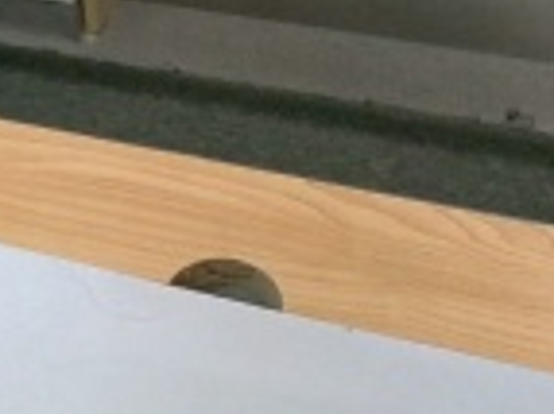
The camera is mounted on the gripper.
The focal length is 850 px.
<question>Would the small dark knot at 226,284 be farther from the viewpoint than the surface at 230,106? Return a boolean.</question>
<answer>false</answer>
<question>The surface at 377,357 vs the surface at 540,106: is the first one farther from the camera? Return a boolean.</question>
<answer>false</answer>
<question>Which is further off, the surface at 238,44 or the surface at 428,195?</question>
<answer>the surface at 238,44</answer>
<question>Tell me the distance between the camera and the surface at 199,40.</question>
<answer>1.58 m</answer>
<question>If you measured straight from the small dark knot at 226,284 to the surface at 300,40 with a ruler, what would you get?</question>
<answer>1.29 m</answer>
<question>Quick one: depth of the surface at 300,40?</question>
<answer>1.60 m</answer>
